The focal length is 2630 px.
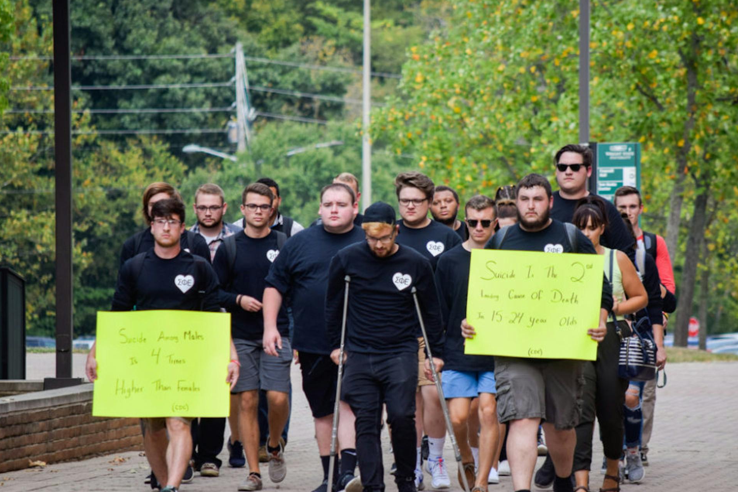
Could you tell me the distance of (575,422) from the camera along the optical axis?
15.1m

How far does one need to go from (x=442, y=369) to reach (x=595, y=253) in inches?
78.2

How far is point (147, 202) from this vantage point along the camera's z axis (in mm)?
18486

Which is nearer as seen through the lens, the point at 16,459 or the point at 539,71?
the point at 16,459

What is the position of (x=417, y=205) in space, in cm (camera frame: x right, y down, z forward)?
(34, -28, 1820)

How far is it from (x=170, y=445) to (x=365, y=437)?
1169 mm

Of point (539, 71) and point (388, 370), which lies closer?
point (388, 370)

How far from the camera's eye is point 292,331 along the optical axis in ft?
62.6

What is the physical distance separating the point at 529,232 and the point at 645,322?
2525mm

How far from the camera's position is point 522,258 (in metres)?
15.3

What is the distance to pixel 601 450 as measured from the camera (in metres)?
22.6

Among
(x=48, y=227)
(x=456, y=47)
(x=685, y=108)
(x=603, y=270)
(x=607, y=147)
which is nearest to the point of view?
(x=603, y=270)

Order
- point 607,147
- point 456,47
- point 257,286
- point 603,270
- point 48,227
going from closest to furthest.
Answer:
point 603,270 < point 257,286 < point 607,147 < point 456,47 < point 48,227

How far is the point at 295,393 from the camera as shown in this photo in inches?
1439

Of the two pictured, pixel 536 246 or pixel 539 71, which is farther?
pixel 539 71

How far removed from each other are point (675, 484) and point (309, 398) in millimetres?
2735

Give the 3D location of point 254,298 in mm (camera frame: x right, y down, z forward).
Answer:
(-809, 373, 18547)

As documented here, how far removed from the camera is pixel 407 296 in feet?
52.3

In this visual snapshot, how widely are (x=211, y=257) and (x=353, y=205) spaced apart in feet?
8.86

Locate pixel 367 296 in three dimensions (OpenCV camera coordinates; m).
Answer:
(-0.01, 0.31, 16.00)

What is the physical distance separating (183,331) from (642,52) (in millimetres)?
36069

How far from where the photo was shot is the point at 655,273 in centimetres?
1787

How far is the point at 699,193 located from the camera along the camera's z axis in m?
54.4
